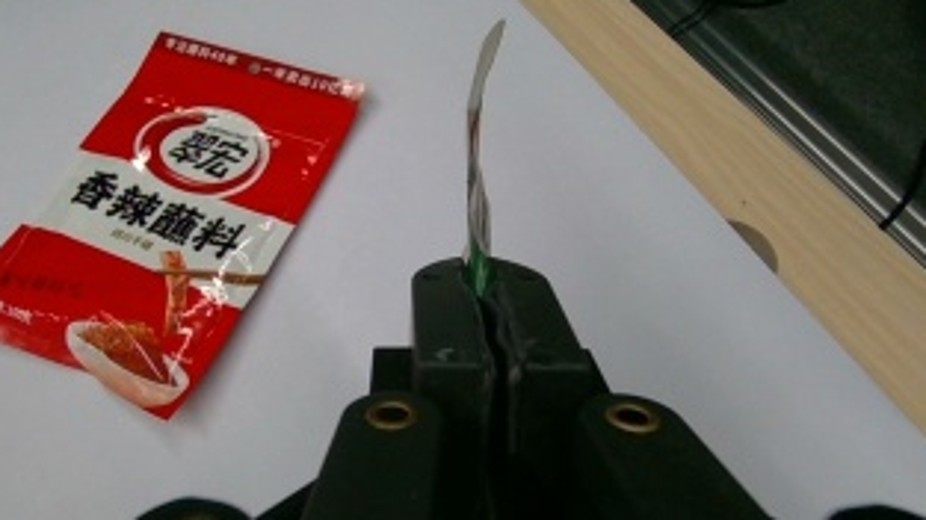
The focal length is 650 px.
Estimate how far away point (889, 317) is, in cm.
36.2
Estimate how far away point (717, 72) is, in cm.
127.7
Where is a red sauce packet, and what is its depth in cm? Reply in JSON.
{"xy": [116, 285], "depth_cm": 34.2}
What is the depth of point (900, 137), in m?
1.191
